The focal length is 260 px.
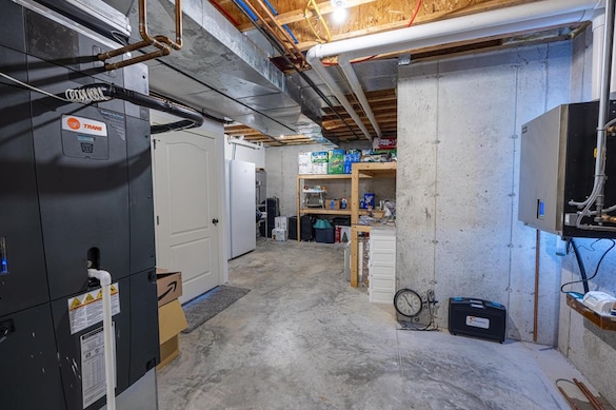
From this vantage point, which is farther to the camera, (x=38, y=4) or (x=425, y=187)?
(x=425, y=187)

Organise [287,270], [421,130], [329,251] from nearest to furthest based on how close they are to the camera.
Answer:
[421,130]
[287,270]
[329,251]

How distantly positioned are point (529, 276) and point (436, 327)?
2.90 feet

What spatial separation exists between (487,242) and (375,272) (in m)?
1.13

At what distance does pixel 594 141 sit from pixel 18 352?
266cm

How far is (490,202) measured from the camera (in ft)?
7.51

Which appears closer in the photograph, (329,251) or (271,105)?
(271,105)

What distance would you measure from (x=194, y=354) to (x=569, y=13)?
3.36m

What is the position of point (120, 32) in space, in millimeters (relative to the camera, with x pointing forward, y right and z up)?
(999, -718, 661)

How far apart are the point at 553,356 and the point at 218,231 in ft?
11.6

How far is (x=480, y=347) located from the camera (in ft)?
7.11

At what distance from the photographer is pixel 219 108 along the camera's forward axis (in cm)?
284

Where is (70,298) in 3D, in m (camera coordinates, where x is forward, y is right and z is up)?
(0.84, -0.76, -0.30)

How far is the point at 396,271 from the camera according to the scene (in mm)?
2604

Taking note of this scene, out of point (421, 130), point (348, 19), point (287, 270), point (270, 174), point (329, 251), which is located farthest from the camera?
point (270, 174)

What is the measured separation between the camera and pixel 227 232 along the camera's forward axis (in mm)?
4654

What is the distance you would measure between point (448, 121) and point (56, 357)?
2830 millimetres

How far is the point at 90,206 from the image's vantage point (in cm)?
88

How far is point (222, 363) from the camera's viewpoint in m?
1.98

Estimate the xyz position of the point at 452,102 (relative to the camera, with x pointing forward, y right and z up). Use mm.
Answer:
(2339, 1276, 907)

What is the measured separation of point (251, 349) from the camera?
84.2 inches

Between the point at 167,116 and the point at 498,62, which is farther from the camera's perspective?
the point at 167,116

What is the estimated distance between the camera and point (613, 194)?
1.46 m
